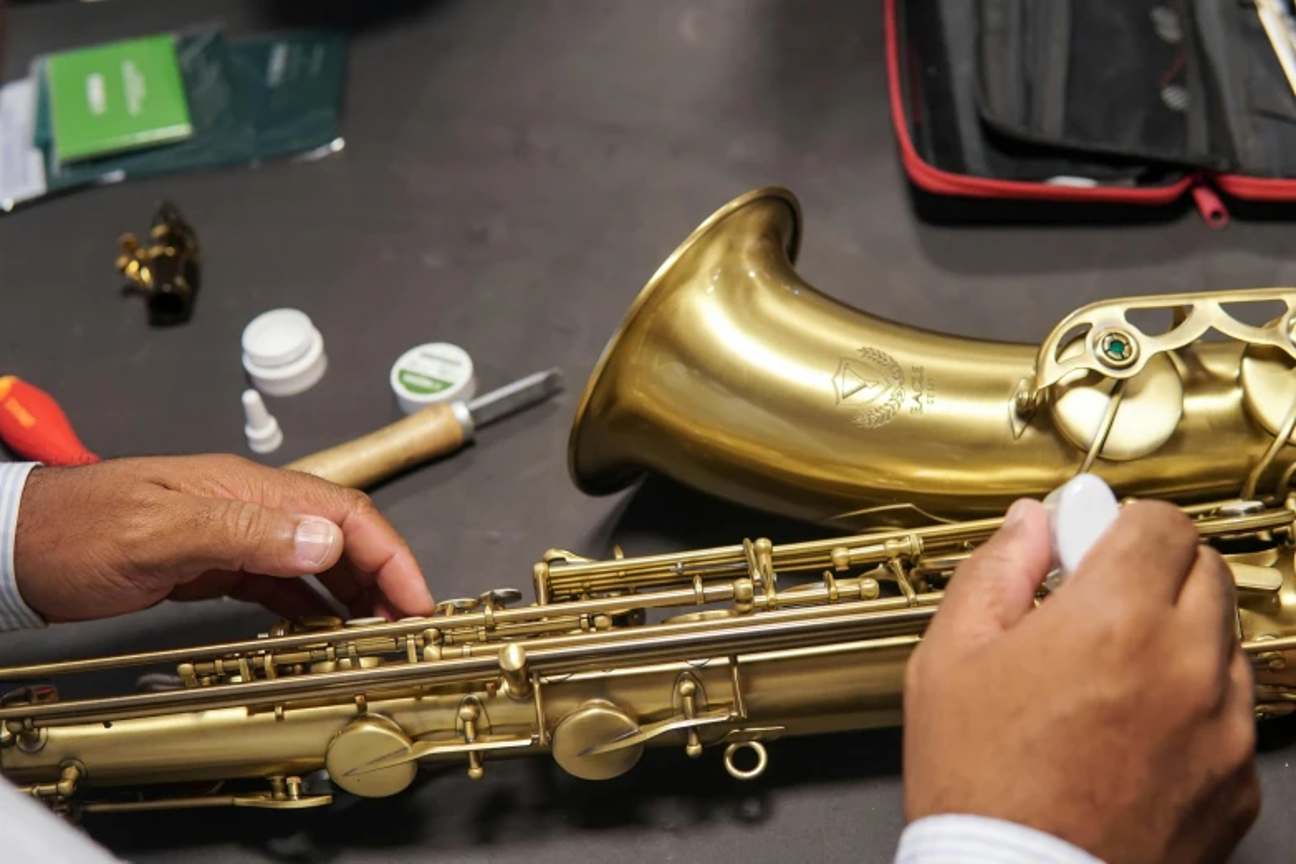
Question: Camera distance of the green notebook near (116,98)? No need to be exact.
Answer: 93 cm

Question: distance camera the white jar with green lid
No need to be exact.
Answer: 80 cm

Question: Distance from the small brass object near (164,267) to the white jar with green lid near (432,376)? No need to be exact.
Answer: 17 cm

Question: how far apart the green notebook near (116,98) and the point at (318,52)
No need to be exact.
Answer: 12 cm

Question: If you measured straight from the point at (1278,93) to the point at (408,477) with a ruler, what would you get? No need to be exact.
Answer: 47 cm

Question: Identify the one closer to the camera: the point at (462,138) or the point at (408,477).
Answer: the point at (408,477)

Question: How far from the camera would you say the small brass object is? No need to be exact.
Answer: 85 cm

